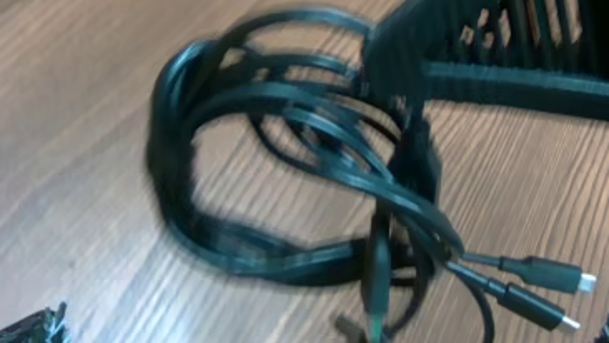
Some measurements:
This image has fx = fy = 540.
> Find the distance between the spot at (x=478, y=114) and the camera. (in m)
Around 0.551 meters.
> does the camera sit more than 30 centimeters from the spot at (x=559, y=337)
Yes.
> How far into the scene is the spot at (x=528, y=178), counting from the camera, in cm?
Around 52.5 centimeters.
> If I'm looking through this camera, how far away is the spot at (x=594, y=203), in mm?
Around 524 millimeters.
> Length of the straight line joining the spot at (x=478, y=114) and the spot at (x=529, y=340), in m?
Around 0.227 meters.
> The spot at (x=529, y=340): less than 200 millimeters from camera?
No.
